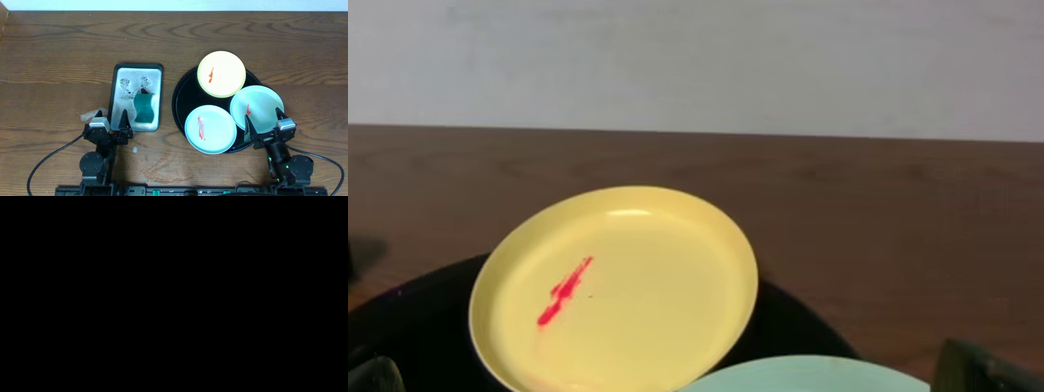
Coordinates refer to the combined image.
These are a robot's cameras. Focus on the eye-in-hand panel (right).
The distance between the lens and the pale wall seen at (658, 0) is 21.1 in.
The spot at (814, 4) sits deeper in the scene than the spot at (477, 305), by 7.4 in.
In camera coordinates, the spot at (481, 379) has a depth of 11.7 in.
The spot at (1000, 46) has a depth from the camera of 20.3 in.
The spot at (653, 182) is at a depth of 20.1 in.
The range from the camera to the spot at (951, 154) is 21.2 in.
